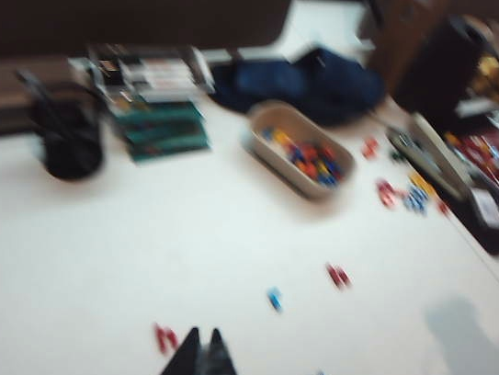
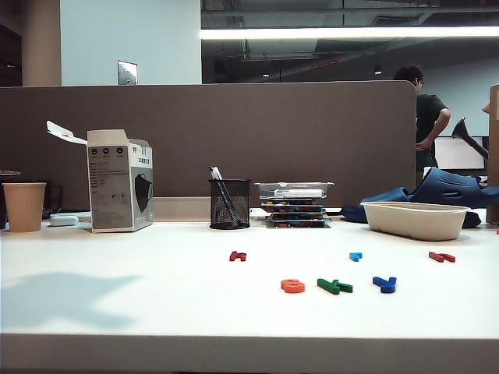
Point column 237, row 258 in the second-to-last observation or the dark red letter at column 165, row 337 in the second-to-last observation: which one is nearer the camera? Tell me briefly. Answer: The dark red letter at column 165, row 337 in the second-to-last observation, it seems.
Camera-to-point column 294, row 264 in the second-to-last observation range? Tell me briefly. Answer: Around 23.2 inches.
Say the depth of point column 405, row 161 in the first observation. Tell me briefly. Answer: 30.9 inches from the camera.
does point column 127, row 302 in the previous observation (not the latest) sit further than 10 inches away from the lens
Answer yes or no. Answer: yes
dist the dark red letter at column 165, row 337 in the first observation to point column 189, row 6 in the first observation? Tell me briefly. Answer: Just about 20.8 inches.
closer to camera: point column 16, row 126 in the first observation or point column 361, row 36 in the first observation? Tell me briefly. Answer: Point column 16, row 126 in the first observation sits closer.
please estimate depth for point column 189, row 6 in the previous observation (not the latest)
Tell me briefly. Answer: Maybe 27.7 inches.
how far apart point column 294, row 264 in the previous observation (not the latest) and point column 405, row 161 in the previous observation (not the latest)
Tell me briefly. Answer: It's about 13.4 inches.
